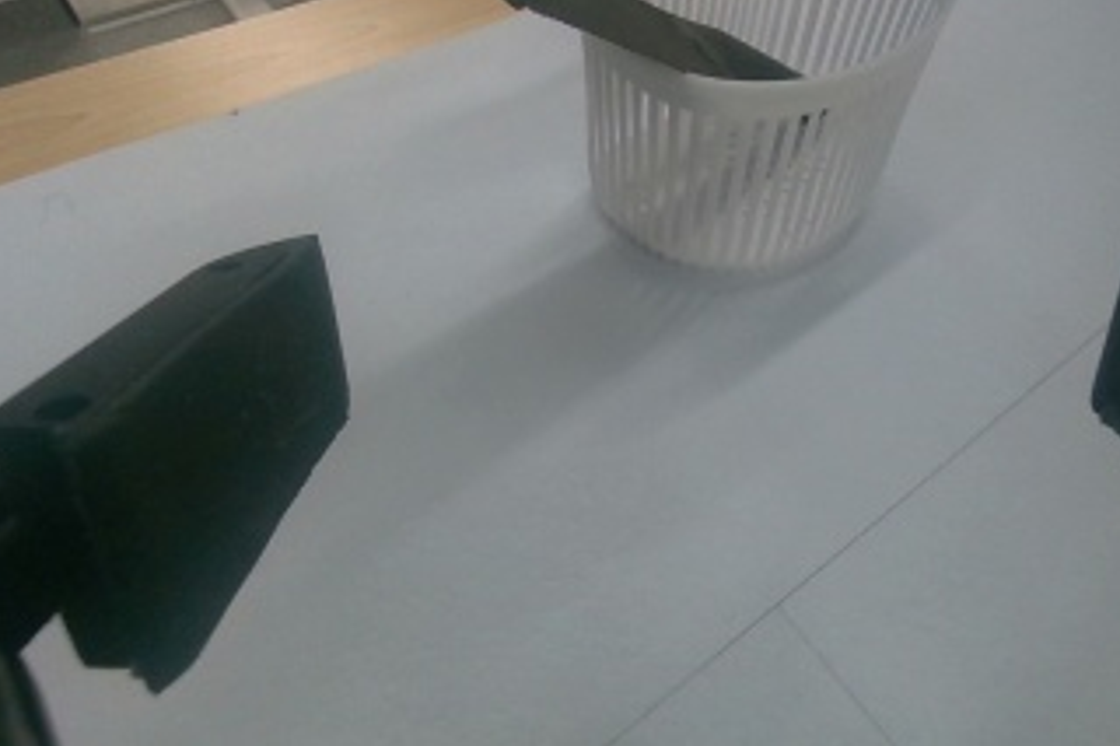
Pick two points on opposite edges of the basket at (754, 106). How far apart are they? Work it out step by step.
True span ≈ 11.0 cm
Edge pixels: (586, 92), (911, 92)
Span in the image = 911 − 586 = 325 px
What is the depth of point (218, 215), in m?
0.29
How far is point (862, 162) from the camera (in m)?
0.27
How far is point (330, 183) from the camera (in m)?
0.31
